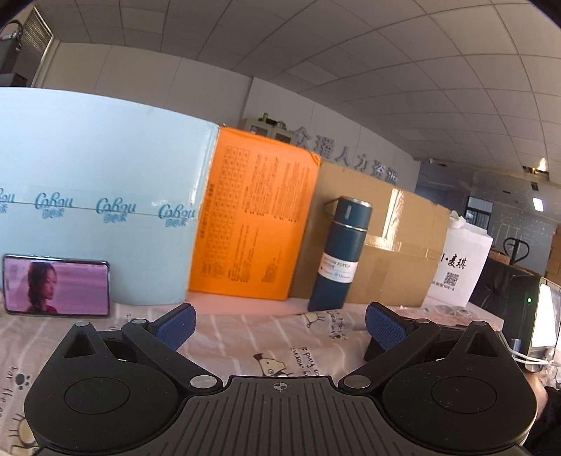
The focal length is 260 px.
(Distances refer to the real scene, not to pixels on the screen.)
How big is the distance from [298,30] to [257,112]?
181.1 cm

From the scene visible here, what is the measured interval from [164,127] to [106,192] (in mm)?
110

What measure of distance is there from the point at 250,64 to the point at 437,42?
2580 mm

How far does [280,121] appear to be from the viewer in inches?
149.00

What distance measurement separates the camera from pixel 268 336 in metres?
0.35

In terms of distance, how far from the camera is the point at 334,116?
439.9cm

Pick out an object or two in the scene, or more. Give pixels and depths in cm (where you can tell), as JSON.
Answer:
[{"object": "phone", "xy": [56, 286]}, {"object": "light blue box", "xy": [98, 196], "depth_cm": 26.2}, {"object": "orange box", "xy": [252, 225], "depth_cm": 44.8}, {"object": "pink sweater", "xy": [442, 317], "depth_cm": 52.2}]

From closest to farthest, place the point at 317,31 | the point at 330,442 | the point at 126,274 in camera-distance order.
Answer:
the point at 330,442
the point at 126,274
the point at 317,31

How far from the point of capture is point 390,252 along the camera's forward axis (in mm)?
565

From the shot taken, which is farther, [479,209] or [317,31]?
[479,209]

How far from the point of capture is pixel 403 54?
1948 millimetres

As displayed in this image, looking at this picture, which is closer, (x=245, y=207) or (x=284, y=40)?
(x=245, y=207)

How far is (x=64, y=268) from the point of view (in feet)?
0.80

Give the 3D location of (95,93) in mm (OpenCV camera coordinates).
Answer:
(-2646, -2120, 2577)

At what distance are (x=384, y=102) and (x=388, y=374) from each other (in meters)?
4.19

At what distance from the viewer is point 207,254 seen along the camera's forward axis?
17.08 inches

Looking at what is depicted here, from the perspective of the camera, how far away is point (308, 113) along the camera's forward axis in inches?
163.92

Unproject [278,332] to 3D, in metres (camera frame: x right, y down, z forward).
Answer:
(-0.004, 0.129, 0.358)
